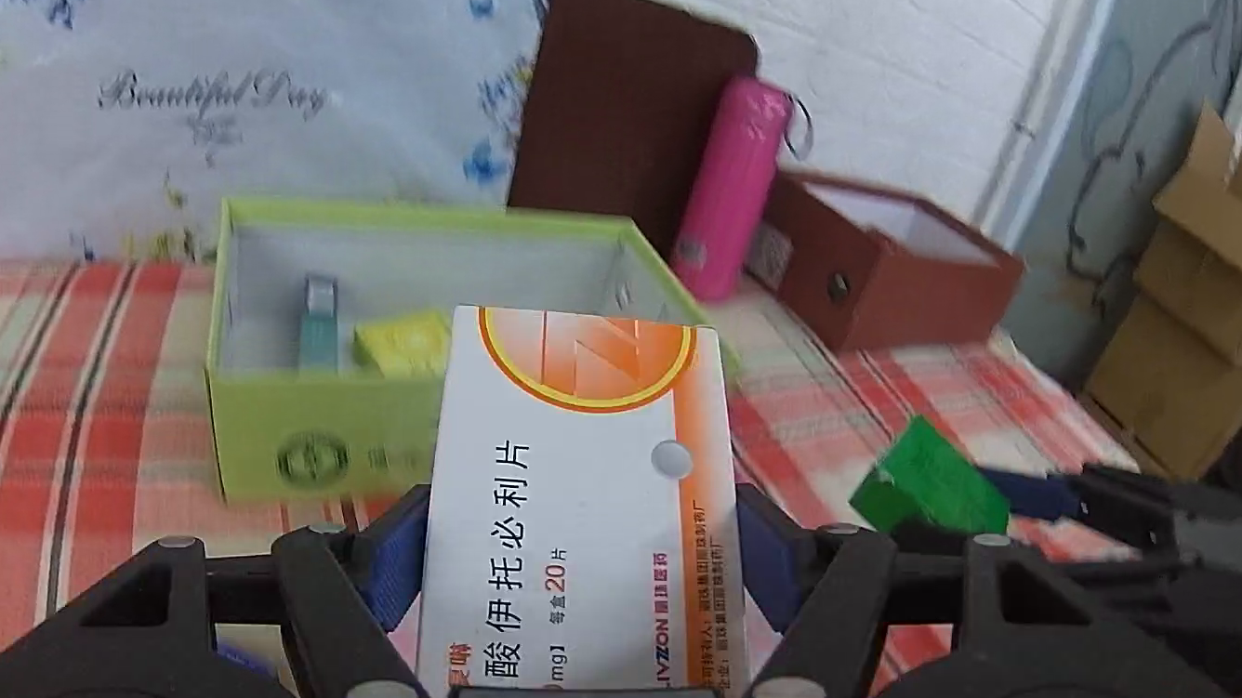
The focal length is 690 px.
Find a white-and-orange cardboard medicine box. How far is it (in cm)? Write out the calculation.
Position in the image: (585, 491)
Endpoints: (429, 504), (735, 493)
Size in the image = √((735 - 429)² + (504 - 493)²) = 306 px
True size ≈ 6.3 cm
Depth = focal length · true size / size in the image = 690 · 6.3 / 306 = 14.2 cm
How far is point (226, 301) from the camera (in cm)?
33.4
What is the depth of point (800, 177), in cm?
69.5
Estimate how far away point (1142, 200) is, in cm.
105.0
